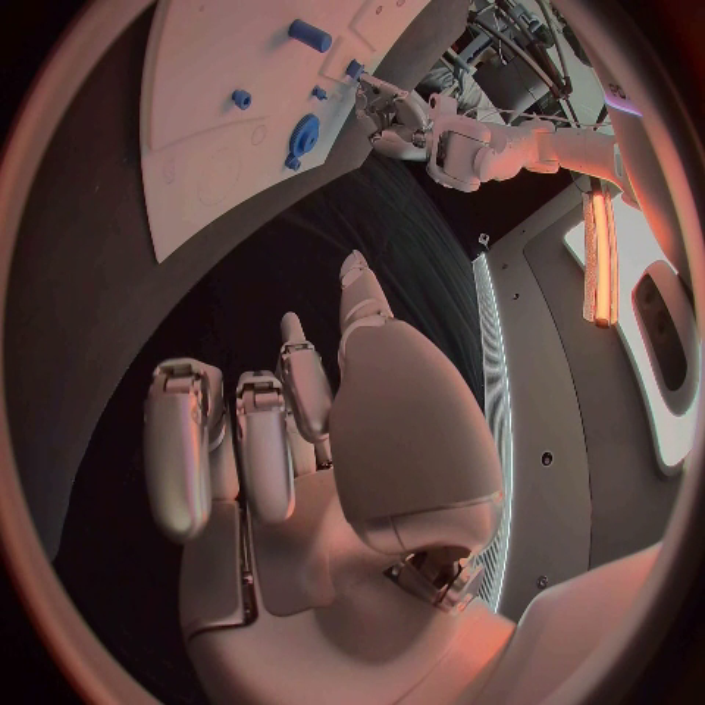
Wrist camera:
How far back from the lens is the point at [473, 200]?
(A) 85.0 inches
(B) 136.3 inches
(A) 85.0 inches
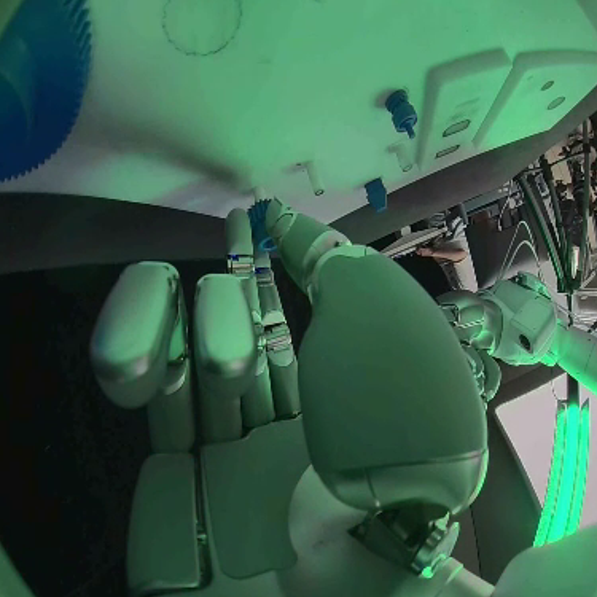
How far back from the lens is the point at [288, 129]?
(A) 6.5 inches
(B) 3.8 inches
(B) 3.8 inches
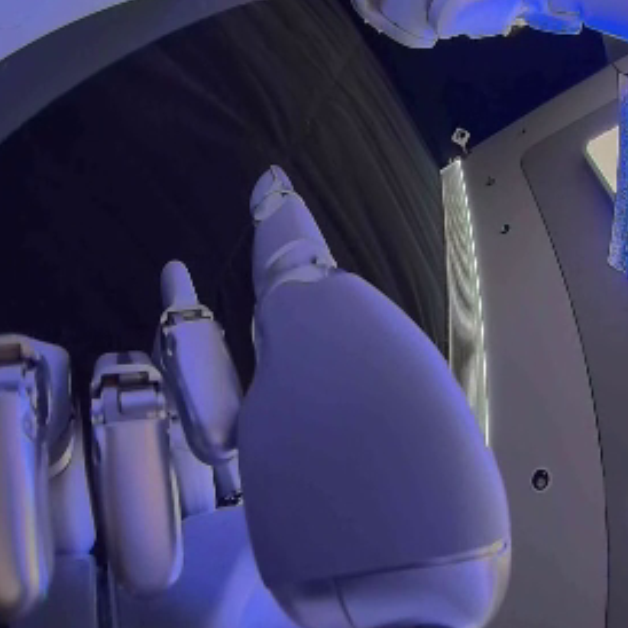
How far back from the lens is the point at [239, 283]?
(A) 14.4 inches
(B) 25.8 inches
(B) 25.8 inches
